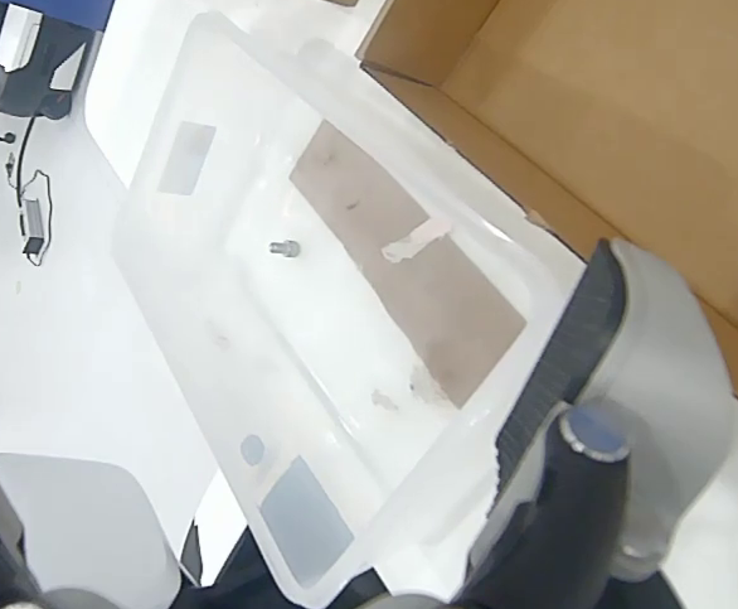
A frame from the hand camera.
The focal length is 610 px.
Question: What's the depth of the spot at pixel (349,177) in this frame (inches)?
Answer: Roughly 15.8 inches.

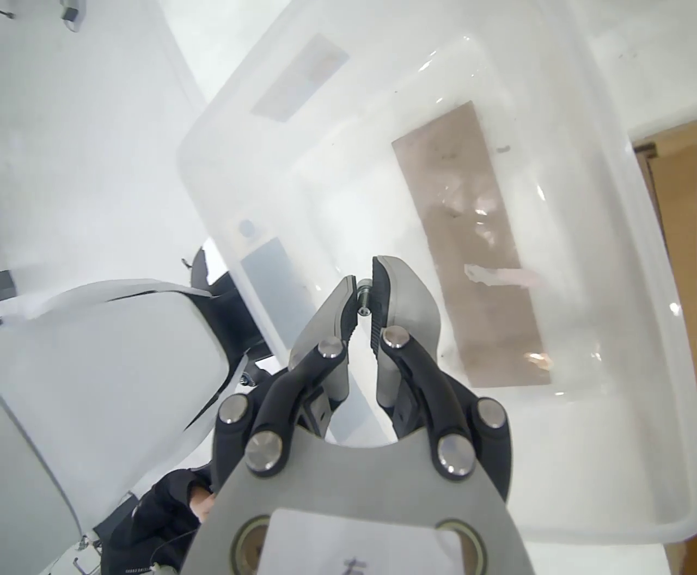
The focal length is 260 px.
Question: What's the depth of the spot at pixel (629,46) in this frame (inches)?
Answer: Roughly 5.0 inches.

